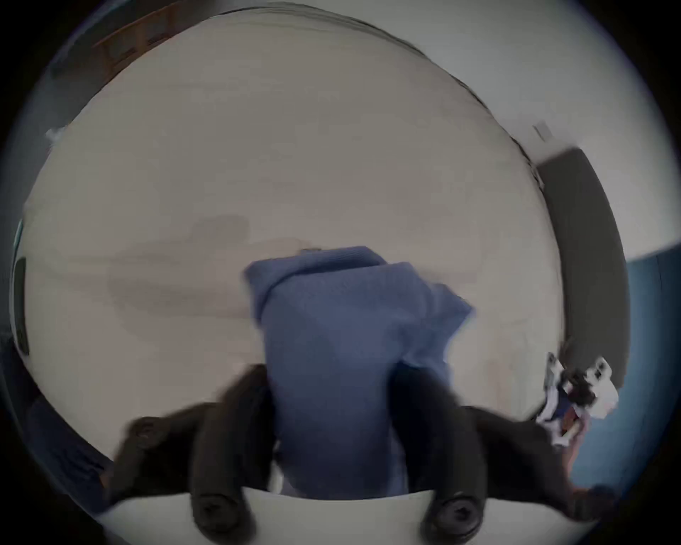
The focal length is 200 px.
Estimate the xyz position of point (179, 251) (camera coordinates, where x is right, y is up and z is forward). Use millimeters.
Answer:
(-142, 19, 140)

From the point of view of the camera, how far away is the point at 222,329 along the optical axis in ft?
0.481

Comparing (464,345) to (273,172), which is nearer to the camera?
(273,172)

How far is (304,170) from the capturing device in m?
0.197

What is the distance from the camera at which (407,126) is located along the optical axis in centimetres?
28.6

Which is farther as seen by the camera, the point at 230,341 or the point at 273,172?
the point at 273,172

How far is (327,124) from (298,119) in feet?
0.127

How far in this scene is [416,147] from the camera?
0.281 metres

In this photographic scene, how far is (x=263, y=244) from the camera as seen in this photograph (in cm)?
17.0

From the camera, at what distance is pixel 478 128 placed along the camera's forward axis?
0.471 meters

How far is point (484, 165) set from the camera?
15.68 inches

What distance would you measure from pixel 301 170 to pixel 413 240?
6.07 inches

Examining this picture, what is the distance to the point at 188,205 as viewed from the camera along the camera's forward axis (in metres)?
0.147

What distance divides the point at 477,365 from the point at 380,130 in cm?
40.4

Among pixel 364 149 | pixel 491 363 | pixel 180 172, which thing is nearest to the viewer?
pixel 180 172

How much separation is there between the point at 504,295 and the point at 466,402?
226 mm

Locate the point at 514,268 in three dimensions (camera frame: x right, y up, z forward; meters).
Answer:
(0.411, 0.011, 0.364)

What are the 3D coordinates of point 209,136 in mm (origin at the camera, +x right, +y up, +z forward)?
(-147, 154, 160)

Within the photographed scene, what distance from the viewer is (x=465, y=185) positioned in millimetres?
322

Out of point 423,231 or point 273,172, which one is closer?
point 273,172

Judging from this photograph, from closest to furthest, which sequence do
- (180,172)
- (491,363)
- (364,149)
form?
(180,172) < (364,149) < (491,363)

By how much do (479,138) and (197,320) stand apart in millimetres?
790

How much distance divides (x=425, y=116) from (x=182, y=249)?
48.6 centimetres
